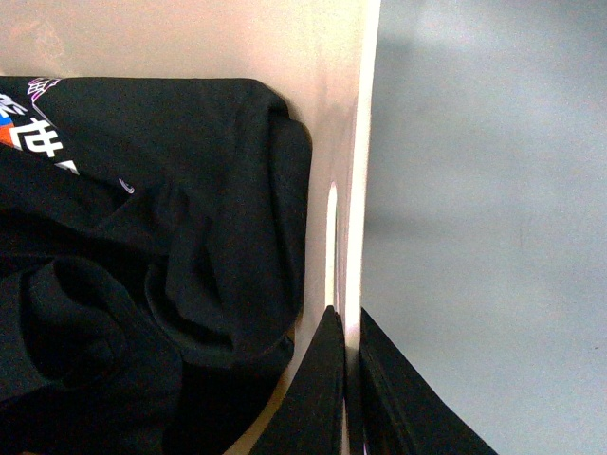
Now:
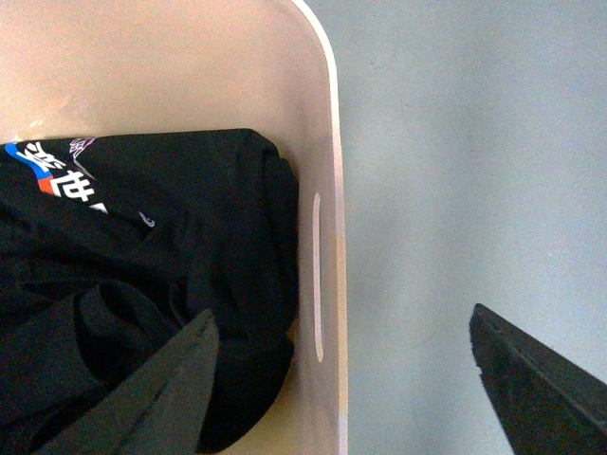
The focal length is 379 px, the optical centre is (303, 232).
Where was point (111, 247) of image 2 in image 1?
[77, 217]
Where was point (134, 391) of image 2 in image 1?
on the gripper
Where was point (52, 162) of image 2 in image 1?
[11, 106]
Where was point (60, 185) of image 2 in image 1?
[21, 135]
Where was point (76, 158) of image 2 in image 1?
[35, 102]
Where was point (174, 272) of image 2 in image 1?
[153, 251]
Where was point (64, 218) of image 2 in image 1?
[21, 177]
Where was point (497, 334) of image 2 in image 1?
on the gripper
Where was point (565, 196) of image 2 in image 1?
out of view
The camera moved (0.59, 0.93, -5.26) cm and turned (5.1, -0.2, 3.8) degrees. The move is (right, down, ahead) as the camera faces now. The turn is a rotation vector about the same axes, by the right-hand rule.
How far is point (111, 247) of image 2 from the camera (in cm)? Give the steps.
Match in image 1: (77, 217)
Lens distortion: small
Without the rotation = (77, 217) rotated by (-5.1, 0.2, -3.8) degrees = (79, 266)
Shift in x = 79 - 111 = -32 px
Pixels from centre = 79 - 303 = -224 px
Depth = (focal length * move right - pixels from centre * move ahead) / shift = (379 * 0.59 - (-224) * (-5.26)) / (-32) = (223.61 - 1178.24) / (-32) = -954.63 / (-32) = 29.8 cm
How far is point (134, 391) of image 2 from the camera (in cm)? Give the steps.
Match in image 1: it moves with the camera, so can't triangulate
Estimated depth ~ 7.3 cm
